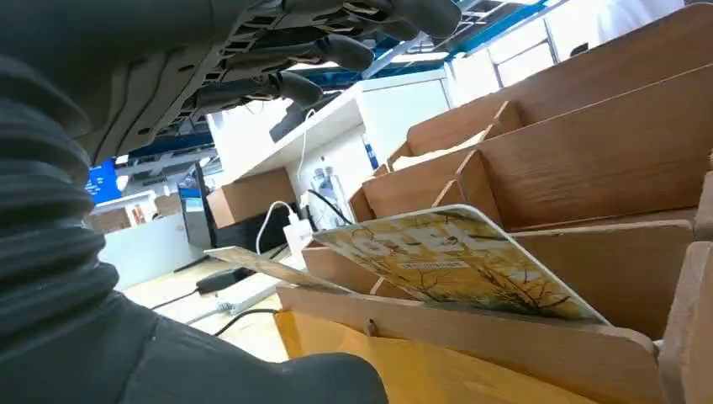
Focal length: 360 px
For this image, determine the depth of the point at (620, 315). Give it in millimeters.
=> about 105 millimeters
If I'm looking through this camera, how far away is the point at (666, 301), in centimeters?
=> about 9.5 centimeters
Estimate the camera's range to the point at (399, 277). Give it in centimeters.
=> about 10.7 centimeters
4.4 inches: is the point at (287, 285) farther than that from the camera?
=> yes
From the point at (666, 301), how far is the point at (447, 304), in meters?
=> about 0.057 meters
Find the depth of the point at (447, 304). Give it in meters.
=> about 0.114 meters
